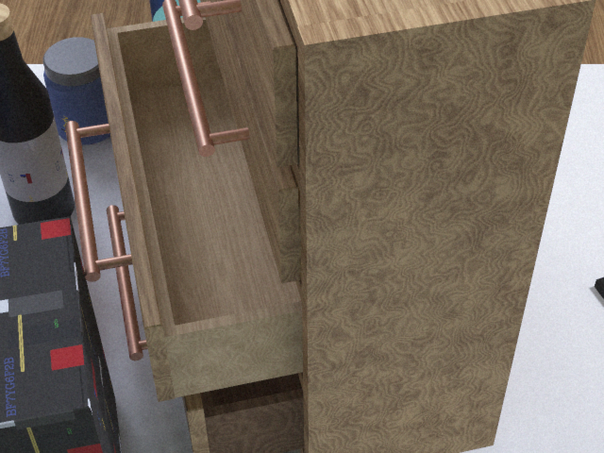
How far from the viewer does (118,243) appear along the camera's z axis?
0.943m

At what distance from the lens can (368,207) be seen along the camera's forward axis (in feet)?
2.079

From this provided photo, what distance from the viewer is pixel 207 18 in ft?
2.871

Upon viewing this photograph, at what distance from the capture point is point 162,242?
86.7cm

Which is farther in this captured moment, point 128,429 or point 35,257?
point 128,429

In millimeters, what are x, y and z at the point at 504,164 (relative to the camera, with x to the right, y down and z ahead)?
(117, -36, 634)

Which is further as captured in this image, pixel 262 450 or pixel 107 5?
pixel 107 5

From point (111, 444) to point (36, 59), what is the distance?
1703 mm

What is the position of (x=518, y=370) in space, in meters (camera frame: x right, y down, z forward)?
(0.184, 0.122, 0.930)

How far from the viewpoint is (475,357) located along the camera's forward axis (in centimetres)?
77.8

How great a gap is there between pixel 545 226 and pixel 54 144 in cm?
46.3

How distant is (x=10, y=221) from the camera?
1050mm

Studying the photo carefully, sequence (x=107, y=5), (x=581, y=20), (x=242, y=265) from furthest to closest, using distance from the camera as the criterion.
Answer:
(x=107, y=5)
(x=242, y=265)
(x=581, y=20)

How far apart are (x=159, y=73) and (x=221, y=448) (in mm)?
344

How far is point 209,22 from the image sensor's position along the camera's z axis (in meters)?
0.858

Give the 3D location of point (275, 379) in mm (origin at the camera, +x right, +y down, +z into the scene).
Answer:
(-22, 127, 904)

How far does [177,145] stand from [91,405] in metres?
0.336

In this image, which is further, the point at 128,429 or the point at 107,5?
the point at 107,5

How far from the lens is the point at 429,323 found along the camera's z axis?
734mm

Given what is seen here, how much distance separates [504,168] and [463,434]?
0.969ft

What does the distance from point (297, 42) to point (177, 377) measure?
11.51 inches

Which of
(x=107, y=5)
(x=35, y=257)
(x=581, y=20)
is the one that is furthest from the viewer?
(x=107, y=5)

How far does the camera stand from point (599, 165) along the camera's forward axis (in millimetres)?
1093
